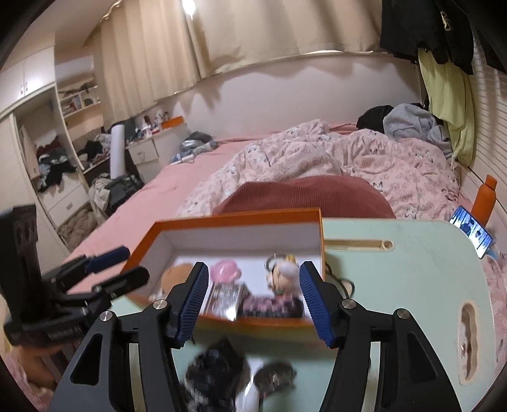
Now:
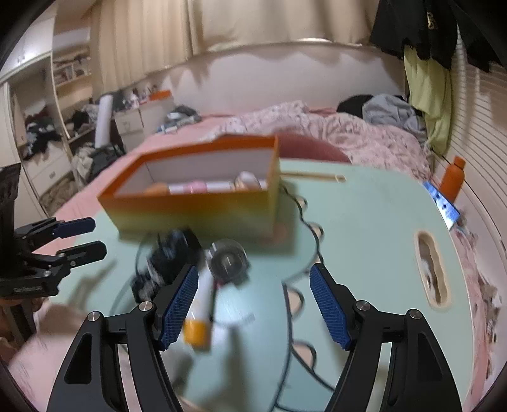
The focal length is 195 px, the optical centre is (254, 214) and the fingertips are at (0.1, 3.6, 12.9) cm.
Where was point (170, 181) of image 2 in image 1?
[193, 251]
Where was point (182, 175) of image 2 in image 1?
[206, 247]
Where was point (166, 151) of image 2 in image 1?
[187, 221]
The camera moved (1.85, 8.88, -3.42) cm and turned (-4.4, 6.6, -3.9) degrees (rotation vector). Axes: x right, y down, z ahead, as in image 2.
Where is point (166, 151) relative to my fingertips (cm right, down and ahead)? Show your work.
In image 1: (187, 221)
Lens distortion: too large to triangulate
Estimated depth ≈ 28.9 cm
Right of the camera ≈ -14.6 cm
Down from the camera ≈ -10.5 cm
From the fingertips = (right, down, depth) - fingertips = (-14.6, -10.5, 28.9) - (0.1, 3.6, 12.9) = (-14.7, -14.1, 16.0) cm
Between the fingers? no
